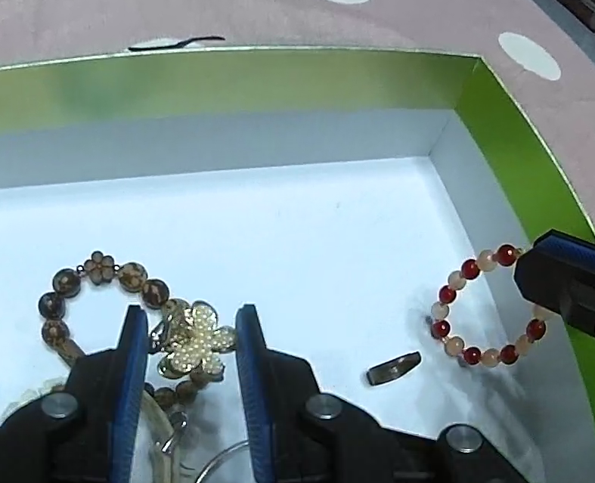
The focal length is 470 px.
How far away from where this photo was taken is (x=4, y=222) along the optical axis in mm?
181

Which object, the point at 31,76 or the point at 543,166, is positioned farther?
the point at 543,166

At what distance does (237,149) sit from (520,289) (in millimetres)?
137

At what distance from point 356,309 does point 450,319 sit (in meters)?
0.05

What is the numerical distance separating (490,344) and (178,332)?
0.467 ft

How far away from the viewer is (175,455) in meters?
0.14

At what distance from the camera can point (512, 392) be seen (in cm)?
19.4

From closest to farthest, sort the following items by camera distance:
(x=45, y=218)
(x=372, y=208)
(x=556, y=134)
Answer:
1. (x=45, y=218)
2. (x=372, y=208)
3. (x=556, y=134)

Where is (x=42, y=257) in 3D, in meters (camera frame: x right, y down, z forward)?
(-0.109, 0.008, 0.179)

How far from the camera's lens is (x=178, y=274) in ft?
0.62

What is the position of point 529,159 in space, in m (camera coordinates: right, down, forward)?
(0.104, -0.032, 0.184)

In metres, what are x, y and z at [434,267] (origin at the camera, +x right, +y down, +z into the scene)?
(0.068, 0.014, 0.221)

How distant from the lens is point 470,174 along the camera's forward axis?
226mm

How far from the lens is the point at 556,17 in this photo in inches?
62.66

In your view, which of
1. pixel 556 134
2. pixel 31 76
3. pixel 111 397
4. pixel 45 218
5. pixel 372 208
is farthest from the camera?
pixel 556 134

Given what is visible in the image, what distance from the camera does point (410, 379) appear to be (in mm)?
189

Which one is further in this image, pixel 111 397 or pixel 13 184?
pixel 13 184

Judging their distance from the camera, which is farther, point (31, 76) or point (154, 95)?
point (154, 95)

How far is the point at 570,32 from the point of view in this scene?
5.096 feet

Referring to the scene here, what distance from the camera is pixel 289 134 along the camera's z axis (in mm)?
213

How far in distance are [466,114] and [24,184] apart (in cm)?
22.1

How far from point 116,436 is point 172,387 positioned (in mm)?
91

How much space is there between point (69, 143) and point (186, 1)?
0.19 metres
